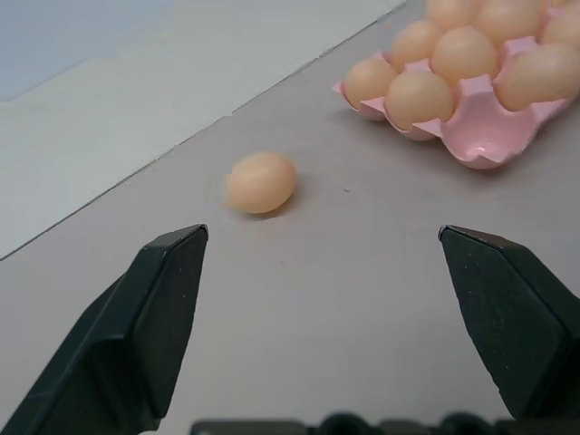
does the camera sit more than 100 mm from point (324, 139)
Yes

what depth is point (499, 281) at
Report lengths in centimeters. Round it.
Around 8 cm

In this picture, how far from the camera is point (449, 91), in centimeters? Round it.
Around 22 cm

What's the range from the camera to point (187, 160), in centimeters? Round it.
Around 30 cm

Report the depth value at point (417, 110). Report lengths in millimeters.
Around 214 mm

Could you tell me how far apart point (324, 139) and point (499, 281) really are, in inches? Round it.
Around 8 in

